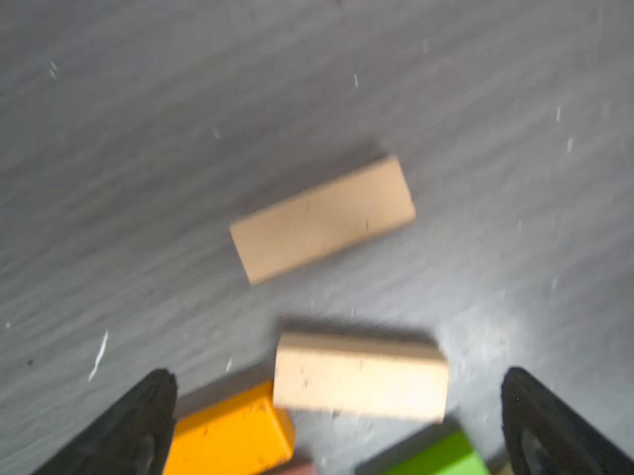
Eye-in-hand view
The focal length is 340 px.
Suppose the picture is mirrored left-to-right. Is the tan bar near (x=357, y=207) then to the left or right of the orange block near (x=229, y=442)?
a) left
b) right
a) left
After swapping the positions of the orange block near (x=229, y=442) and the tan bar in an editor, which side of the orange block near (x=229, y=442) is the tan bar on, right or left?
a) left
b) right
a) left
